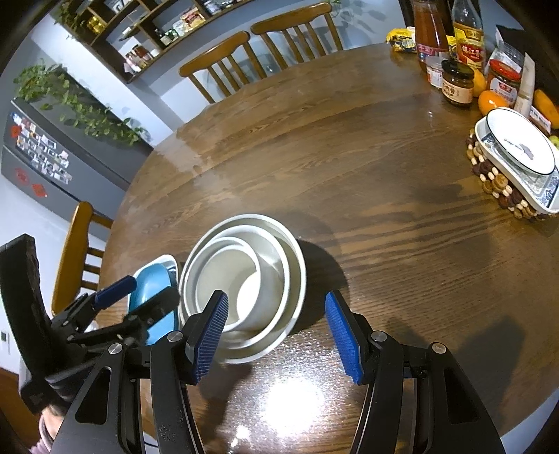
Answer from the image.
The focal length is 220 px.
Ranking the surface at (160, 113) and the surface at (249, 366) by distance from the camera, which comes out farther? the surface at (160, 113)
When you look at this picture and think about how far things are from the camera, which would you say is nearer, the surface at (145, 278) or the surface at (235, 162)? the surface at (145, 278)
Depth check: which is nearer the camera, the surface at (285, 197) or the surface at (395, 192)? the surface at (395, 192)
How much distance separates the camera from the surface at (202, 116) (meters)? 0.549 m
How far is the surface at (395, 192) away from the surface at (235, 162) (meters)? 0.267 m
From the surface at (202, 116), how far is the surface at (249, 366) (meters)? 0.647 m
